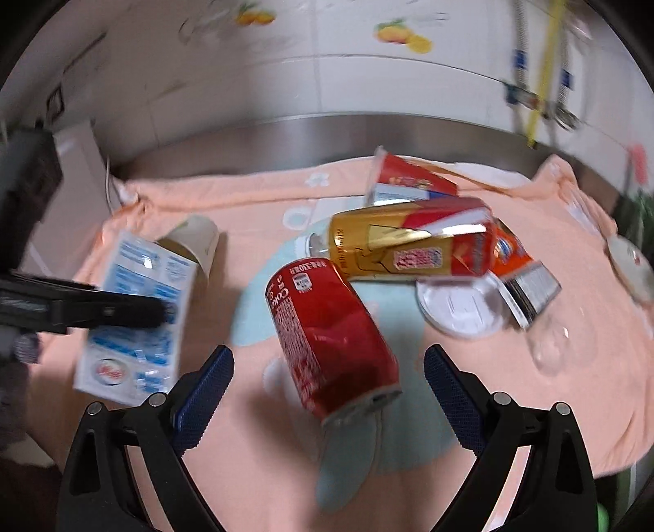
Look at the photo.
- Looking from the camera, how much further away is point x=538, y=303 than point x=278, y=451?
- 2.4cm.
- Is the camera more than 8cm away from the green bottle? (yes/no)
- I can't find the green bottle in this picture.
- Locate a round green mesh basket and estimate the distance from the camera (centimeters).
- This image doesn't seem to have a round green mesh basket in it.
- What's the distance to the white lid located at x=462, y=307 from the camera position?
- 20.5cm.
